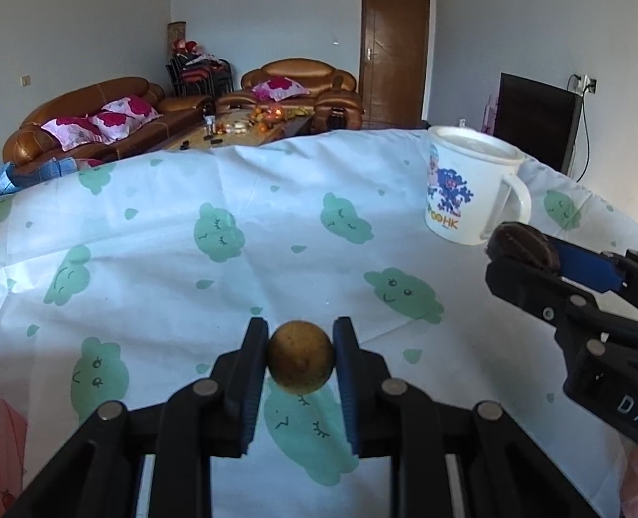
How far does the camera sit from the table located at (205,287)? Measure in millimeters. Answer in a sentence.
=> Relative to the camera, the table located at (205,287) sits at a depth of 225 millimeters.
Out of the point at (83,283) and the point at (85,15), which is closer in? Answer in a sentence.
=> Between the point at (83,283) and the point at (85,15), the one more in the foreground is the point at (83,283).
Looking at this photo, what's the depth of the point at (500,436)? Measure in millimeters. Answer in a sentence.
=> In camera coordinates, the point at (500,436) has a depth of 58 millimeters.
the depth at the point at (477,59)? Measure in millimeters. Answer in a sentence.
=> Along the camera's viewing axis, the point at (477,59) is 2348 millimeters out.
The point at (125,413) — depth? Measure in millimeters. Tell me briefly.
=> The point at (125,413) sits 63 millimeters from the camera.
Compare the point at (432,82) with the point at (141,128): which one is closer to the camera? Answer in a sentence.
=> Between the point at (432,82) and the point at (141,128), the one that comes first in depth is the point at (141,128).
